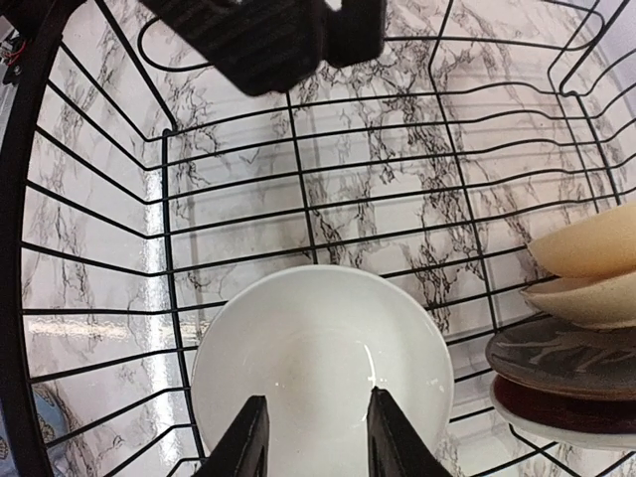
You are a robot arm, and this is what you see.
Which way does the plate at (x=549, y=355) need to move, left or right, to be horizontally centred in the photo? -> left
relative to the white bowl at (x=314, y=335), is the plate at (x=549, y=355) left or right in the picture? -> right
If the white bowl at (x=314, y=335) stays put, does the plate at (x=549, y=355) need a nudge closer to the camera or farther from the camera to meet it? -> farther
